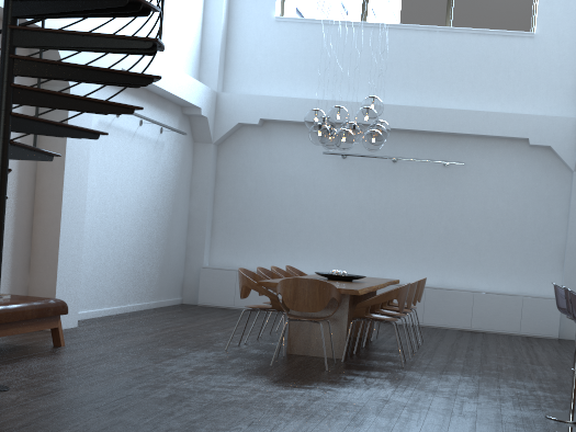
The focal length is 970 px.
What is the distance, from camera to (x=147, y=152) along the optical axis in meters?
13.6

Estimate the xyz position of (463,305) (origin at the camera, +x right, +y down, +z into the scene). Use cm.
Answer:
(265, 135, 1450)

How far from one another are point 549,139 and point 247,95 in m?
4.71

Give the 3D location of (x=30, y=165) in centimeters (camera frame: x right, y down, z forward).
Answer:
(-262, -51, 1037)

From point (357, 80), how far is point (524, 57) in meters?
2.63

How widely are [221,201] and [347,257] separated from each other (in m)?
2.22

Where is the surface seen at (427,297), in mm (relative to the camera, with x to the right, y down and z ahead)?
(2111, 1237, 14617)

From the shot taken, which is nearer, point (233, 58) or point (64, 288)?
point (64, 288)

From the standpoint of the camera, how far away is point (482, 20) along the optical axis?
607 inches

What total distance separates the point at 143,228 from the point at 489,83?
572 cm

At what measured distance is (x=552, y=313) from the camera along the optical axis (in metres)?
14.2

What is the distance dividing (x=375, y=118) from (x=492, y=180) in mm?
5569

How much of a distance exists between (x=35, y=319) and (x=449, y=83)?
8462 mm

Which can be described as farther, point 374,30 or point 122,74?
point 374,30

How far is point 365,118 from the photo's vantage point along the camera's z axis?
9.83m

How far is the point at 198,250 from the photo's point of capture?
1555cm

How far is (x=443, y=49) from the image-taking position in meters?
15.2

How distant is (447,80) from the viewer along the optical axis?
15.1 m

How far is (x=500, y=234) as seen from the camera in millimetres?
14879

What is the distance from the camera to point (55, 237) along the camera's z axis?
10451 millimetres

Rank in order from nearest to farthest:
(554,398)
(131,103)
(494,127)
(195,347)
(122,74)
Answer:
(122,74), (554,398), (195,347), (131,103), (494,127)

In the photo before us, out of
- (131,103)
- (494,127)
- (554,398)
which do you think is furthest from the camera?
(494,127)

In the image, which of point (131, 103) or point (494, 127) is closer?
point (131, 103)
